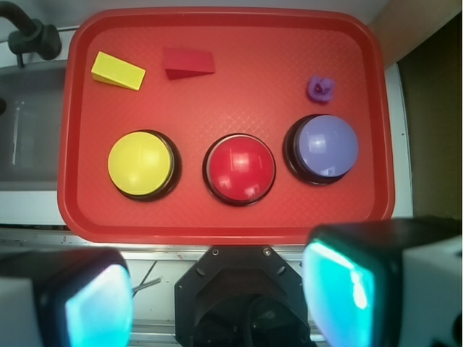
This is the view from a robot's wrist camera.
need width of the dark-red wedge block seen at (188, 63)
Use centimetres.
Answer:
3.3 cm
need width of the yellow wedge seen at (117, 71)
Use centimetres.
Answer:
3.2 cm
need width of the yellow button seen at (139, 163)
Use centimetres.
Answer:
7.1 cm
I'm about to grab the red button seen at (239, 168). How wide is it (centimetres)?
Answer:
8.0 cm
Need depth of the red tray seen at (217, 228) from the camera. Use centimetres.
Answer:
28.7 cm
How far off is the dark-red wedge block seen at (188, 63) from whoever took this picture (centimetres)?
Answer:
28.6 cm
